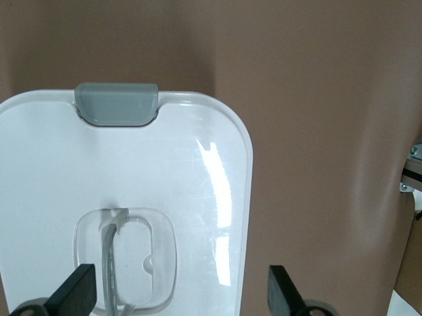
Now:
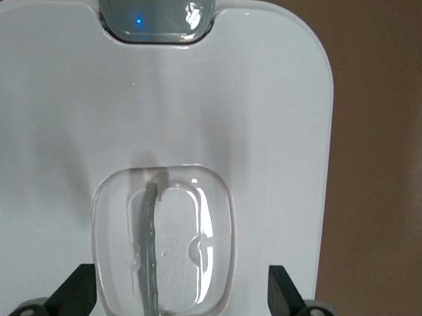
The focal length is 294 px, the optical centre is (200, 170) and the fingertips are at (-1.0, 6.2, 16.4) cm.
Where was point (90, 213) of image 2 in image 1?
[73, 237]
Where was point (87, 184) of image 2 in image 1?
[70, 218]
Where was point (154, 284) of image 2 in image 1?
[114, 287]
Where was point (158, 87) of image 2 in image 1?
[120, 155]
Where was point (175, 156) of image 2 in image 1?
[133, 201]
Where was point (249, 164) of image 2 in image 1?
[186, 207]
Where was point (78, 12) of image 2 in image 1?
[61, 107]
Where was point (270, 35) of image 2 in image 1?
[201, 119]
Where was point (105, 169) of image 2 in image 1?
[83, 209]
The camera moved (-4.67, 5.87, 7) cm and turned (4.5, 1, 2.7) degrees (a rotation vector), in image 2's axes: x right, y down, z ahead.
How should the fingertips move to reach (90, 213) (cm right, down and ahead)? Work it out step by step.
Match in image 1: (73, 237)
Lens distortion: small
With the camera's turn undone = (73, 237) rotated by (-4.5, -1, -2.7) degrees = (68, 269)
Shift in y = 269 - 213 = 56 px
Pixels from centre = 269 - 170 = 99 px
Depth = (focal length * move down - pixels from centre * move ahead) / shift = (294 * 5.87 - 99 * 7) / 56 = (1725.78 - 693) / 56 = 1032.78 / 56 = 18.4 cm
Right of the camera = (x - centre x) * depth / focal length = (90 - 200) * 18.4 / 294 = -6.9 cm
Down from the camera = (y - centre y) * depth / focal length = (213 - 170) * 18.4 / 294 = 2.7 cm
From the fingertips = (right, down, depth) - fingertips = (-6.9, 2.7, 18.4) - (-1.0, 6.2, 16.4) = (-5.9, -3.5, 2.0) cm
Would closing now pinch that exact spot? no
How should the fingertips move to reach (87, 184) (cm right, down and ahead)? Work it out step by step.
Match in image 1: (70, 218)
Lens distortion: small
With the camera's turn undone = (70, 218) rotated by (-4.5, -1, -2.7) degrees = (65, 249)
Shift in y = 249 - 184 = 65 px
Pixels from centre = 249 - 170 = 79 px
Depth = (focal length * move down - pixels from centre * move ahead) / shift = (294 * 5.87 - 79 * 7) / 65 = (1725.78 - 553) / 65 = 1172.78 / 65 = 18.0 cm
Right of the camera = (x - centre x) * depth / focal length = (87 - 200) * 18.0 / 294 = -6.9 cm
Down from the camera = (y - centre y) * depth / focal length = (184 - 170) * 18.0 / 294 = 0.9 cm
From the fingertips = (right, down, depth) - fingertips = (-6.9, 0.9, 18.0) - (-1.0, 6.2, 16.4) = (-5.9, -5.3, 1.6) cm
Would closing now pinch that exact spot? no
